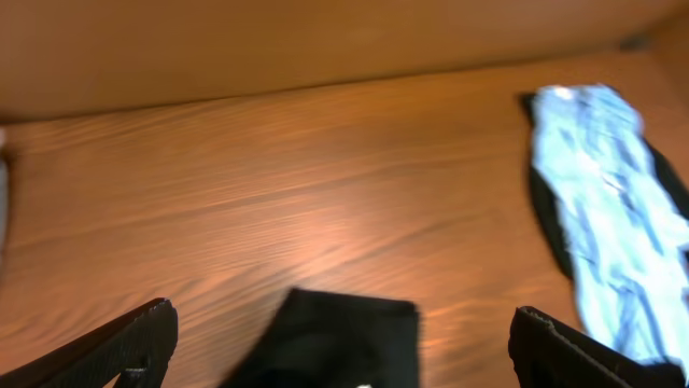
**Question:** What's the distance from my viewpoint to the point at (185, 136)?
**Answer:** ~19.5 in

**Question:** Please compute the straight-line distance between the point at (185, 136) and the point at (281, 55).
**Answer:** ~7.0 in

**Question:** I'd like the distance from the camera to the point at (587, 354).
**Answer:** ~2.6 in

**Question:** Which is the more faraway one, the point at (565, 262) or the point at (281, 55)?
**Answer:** the point at (565, 262)

